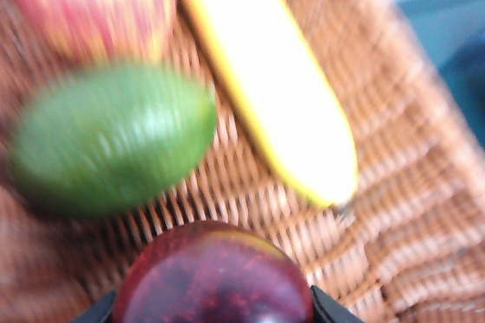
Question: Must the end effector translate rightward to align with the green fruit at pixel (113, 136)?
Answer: no

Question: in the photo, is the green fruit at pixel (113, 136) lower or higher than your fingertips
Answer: higher

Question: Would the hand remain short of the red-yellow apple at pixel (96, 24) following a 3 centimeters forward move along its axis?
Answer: yes

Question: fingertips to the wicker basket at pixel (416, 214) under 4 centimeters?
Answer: no

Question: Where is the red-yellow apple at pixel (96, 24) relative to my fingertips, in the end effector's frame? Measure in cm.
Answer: left 4.7 centimeters, up 8.3 centimeters, forward 6.2 centimeters

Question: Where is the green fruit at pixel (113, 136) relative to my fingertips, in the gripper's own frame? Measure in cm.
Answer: left 3.7 centimeters, up 4.5 centimeters, forward 3.4 centimeters

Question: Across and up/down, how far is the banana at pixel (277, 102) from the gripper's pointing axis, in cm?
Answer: right 2.6 centimeters, up 5.4 centimeters

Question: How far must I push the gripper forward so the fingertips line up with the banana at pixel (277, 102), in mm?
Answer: 68 millimeters

